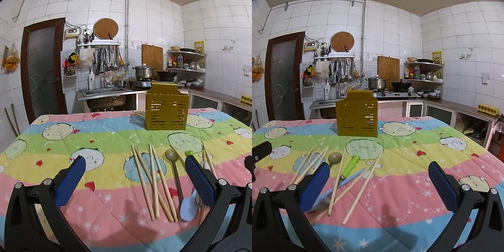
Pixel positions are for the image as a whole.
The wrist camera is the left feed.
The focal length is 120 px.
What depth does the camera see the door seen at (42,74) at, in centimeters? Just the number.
123.4
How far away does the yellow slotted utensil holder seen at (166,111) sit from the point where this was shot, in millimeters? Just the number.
396
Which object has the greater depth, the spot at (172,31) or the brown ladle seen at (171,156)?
spot at (172,31)
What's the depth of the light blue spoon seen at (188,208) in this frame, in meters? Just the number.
0.149
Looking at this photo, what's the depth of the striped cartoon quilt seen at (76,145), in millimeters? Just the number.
342
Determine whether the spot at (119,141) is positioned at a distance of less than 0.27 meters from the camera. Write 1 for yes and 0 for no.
0
